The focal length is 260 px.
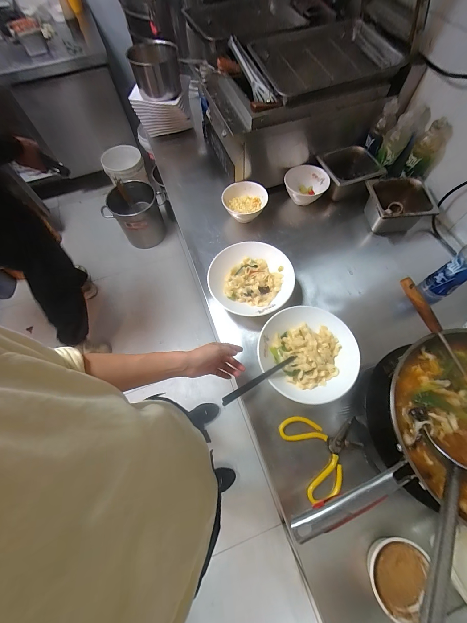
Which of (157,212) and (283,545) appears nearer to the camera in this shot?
(283,545)

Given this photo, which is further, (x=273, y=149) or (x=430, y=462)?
(x=273, y=149)

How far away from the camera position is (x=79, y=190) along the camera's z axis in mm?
2147

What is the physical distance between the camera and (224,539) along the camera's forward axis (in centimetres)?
113.2

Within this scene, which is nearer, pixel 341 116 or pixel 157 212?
pixel 341 116

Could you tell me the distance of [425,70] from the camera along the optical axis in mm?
770

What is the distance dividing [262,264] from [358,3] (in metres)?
0.957

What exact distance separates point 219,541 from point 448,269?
4.444 ft

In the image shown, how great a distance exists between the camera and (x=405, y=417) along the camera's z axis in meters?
0.468

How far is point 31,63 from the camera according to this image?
5.617 ft

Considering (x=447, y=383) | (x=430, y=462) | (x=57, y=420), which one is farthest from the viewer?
(x=447, y=383)

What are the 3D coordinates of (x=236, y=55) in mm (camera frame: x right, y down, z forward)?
(10, -879, 883)

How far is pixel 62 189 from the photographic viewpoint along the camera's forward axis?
2144mm

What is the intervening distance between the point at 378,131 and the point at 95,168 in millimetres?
2118

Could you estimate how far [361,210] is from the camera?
870mm

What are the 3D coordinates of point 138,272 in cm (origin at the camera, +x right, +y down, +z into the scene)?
(-67.6, -27.7, 182.8)

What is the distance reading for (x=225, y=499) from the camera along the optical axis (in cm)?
118.4

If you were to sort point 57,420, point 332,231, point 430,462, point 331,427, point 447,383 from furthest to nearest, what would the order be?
point 332,231 > point 331,427 > point 447,383 > point 430,462 > point 57,420

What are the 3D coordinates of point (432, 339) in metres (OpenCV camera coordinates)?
(0.383, 0.054, 0.496)

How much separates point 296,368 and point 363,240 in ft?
1.755

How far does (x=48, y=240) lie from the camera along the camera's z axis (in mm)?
1075

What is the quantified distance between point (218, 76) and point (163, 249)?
1.130 meters

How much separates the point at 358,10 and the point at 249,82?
49.4 cm
